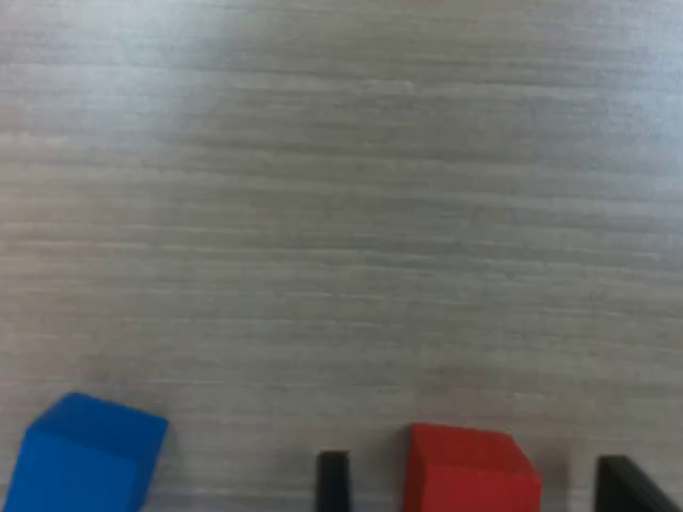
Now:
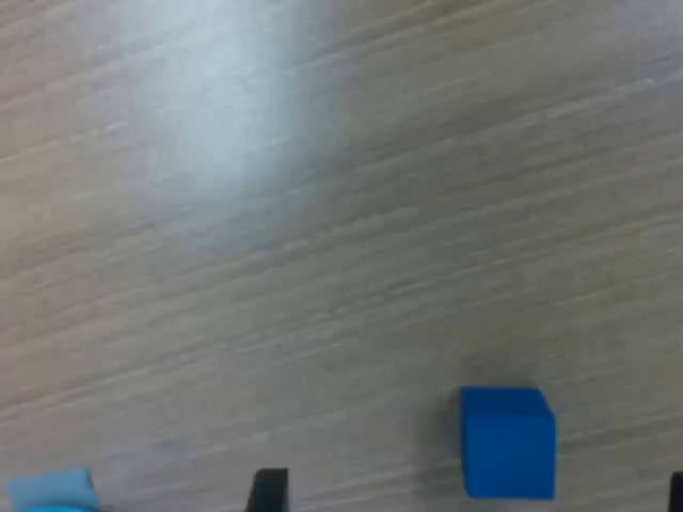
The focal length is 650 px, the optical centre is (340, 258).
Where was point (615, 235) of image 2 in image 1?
[317, 257]
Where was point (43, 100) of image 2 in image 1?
out of view
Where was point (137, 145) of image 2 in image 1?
out of view
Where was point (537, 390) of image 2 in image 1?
[166, 421]
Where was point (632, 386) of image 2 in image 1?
[281, 446]
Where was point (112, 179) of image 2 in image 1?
out of view
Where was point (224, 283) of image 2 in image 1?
out of view
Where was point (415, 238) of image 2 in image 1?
[73, 181]
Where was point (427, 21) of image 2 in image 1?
out of view
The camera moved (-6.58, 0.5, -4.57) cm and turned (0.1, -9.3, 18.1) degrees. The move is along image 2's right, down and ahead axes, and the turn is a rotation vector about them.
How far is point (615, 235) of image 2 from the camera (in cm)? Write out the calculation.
Match in image 1: (317, 257)
Lens distortion: small
With the camera's turn undone = (317, 257) rotated by (-0.1, 9.3, -18.1) degrees = (422, 249)
Disparity in x = 422 - 615 = -193 px
Pixels from centre = 422 - 340 = 82 px
Depth = (focal length * move right - pixels from centre * move ahead) / disparity = (650 * (-6.58) - 82 * (-4.57)) / (-193) = (-4277 - (-374.74)) / (-193) = -3902.26 / (-193) = 20.2 cm
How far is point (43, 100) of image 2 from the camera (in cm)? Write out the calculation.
Match in image 1: out of view, so can't triangulate
Depth: about 22.5 cm
